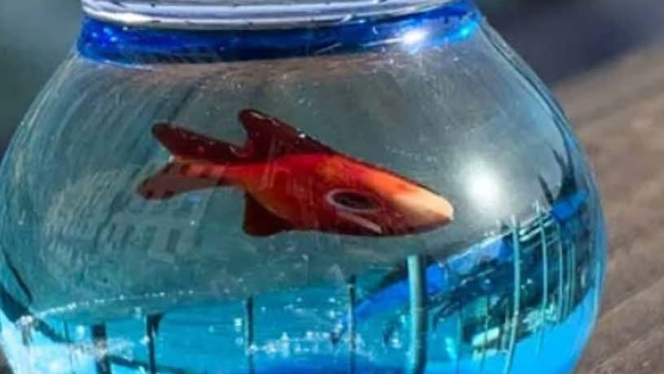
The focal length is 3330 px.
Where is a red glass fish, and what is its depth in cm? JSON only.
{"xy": [296, 180], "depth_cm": 22.6}
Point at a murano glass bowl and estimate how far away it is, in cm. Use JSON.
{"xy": [285, 136], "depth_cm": 22.6}
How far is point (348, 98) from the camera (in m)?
0.229
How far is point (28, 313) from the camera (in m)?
0.237
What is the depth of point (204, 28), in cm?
23.0
